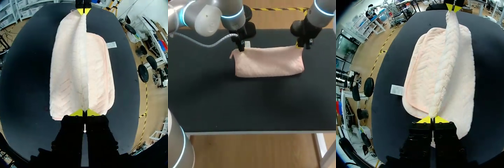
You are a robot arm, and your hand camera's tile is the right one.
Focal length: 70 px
[INFO] the spot at (376, 73) depth: 143.3 cm
[INFO] range to the small white tag at pixel (396, 90): 24.0 cm
[INFO] the spot at (486, 104)-to-spot at (420, 37) depth gap: 11.4 cm
[INFO] camera depth of the spot at (378, 87): 30.3 cm
[INFO] depth of the spot at (382, 45): 162.4 cm
[INFO] the spot at (373, 93) camera distance: 31.0 cm
[INFO] camera depth of the spot at (479, 136): 13.1 cm
